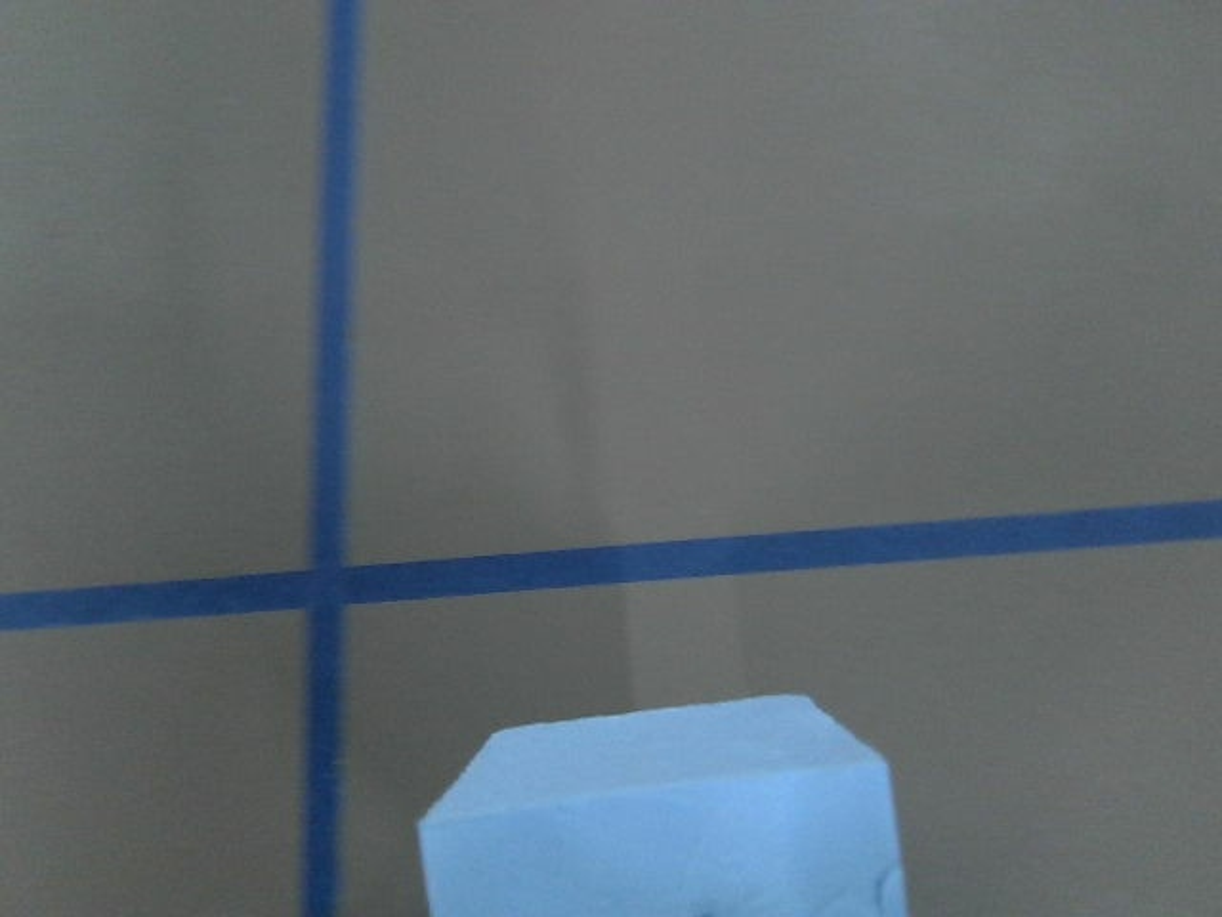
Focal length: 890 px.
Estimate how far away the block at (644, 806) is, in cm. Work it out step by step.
Real size ~ 6.0 cm
Opposite edges: (434, 806), (892, 806)
Apparent size = 892 - 434 = 458 px
Depth = focal length * real size / apparent size = 890 * 6.0 / 458 = 11.7 cm
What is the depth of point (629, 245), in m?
0.24
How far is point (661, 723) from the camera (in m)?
0.14
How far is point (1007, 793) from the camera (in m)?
0.23
